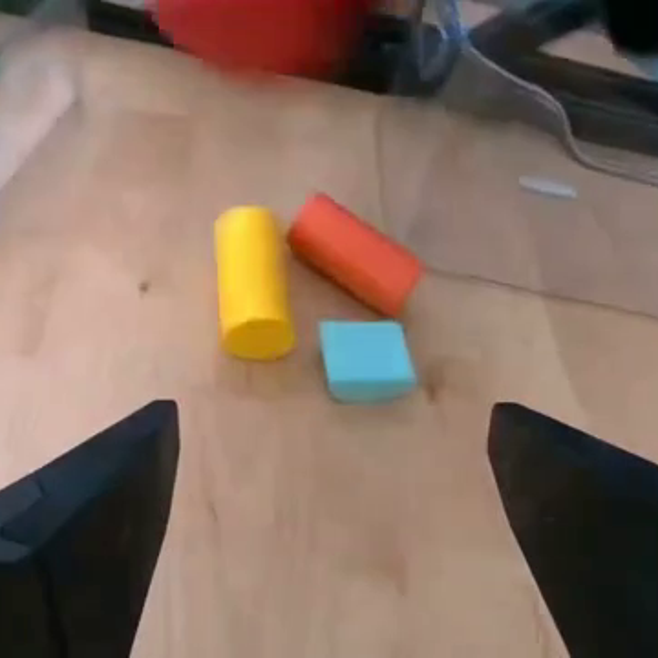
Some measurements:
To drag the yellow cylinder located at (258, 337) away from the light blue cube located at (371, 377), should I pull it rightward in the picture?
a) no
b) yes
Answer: a) no
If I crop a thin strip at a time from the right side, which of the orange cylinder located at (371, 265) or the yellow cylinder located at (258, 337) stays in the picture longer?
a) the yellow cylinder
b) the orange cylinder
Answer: a) the yellow cylinder
